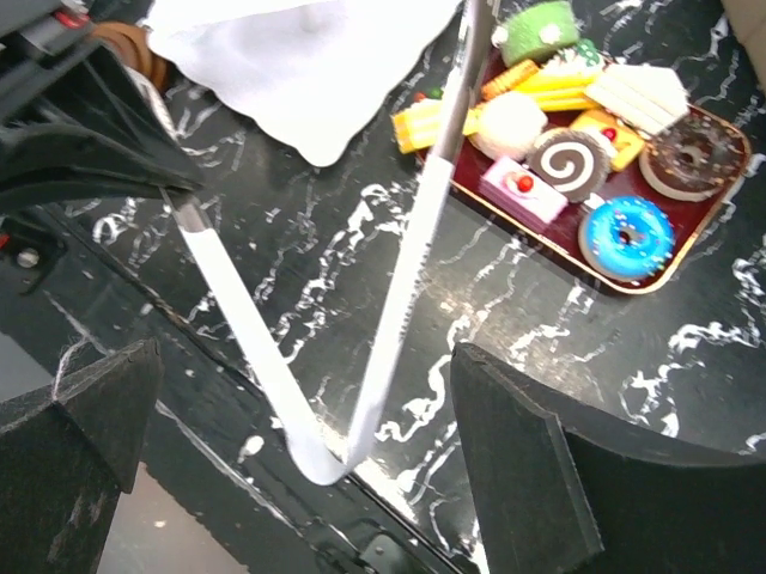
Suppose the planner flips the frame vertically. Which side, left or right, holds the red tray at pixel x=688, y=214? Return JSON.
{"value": "right"}
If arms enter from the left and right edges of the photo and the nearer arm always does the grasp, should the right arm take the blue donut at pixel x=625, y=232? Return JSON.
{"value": "yes"}
